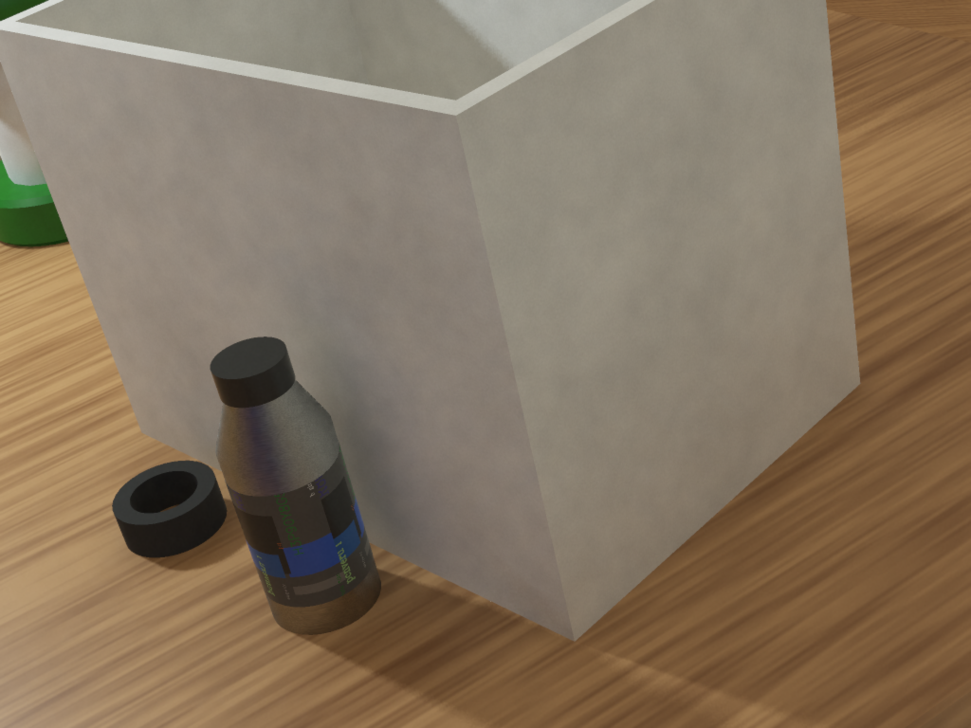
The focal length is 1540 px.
Camera distance of the bottle located at (x=291, y=491)? (in cm) Number only.
59.2
Any idea how far the spot at pixel (x=673, y=423) is from the bottle located at (x=291, y=491)? (in cm) Number only.
15.1
which one is more distant the spot at pixel (x=610, y=383) or the spot at pixel (x=51, y=392)
spot at pixel (x=51, y=392)
Tell me the distance from the viewpoint to the spot at pixel (x=815, y=420). (in cm) Number only.
68.2
Camera-to-spot at pixel (x=524, y=346) range? (in cm) Number only.
53.2
Depth of the spot at pixel (x=673, y=423) from the viewer? (in cm) Number only.
60.6
If I'm looking through this camera, how far away is the spot at pixel (x=243, y=22)? (in cm) Number only.
76.7
